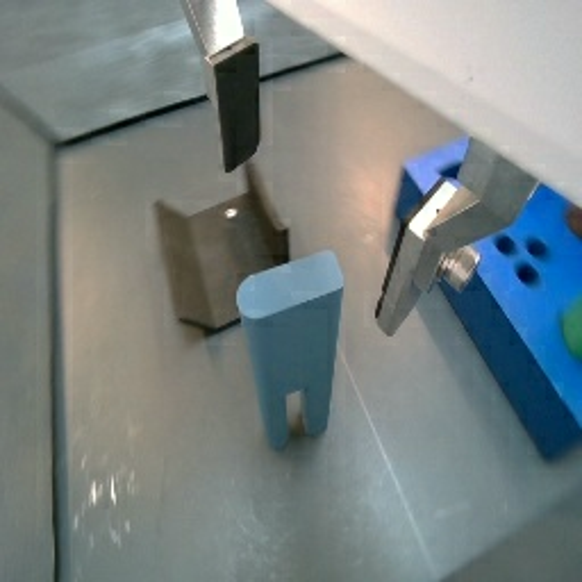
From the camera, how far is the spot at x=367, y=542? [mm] 256mm
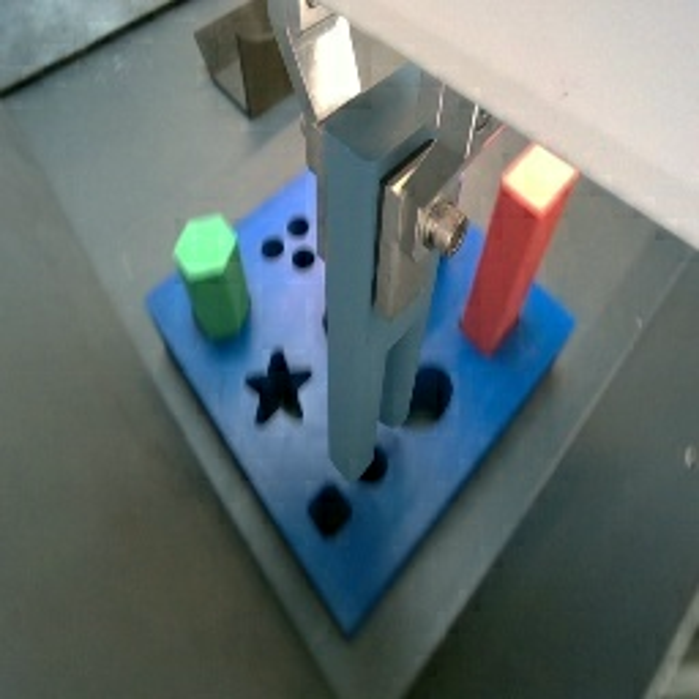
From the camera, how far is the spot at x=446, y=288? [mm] 321mm
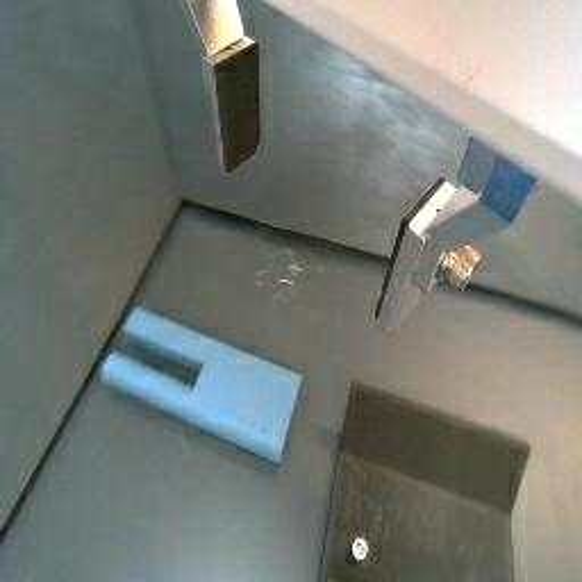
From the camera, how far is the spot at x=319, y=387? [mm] 290mm
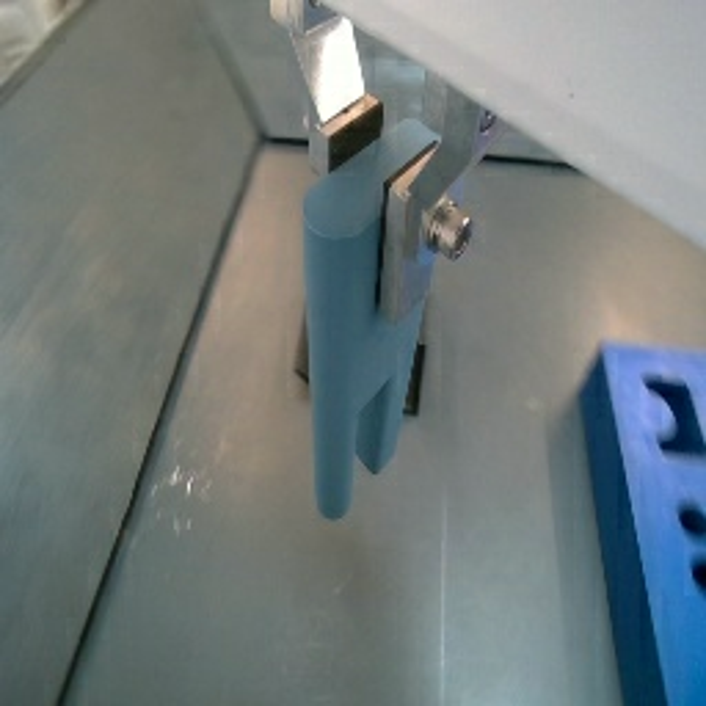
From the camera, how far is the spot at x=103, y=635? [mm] 306mm
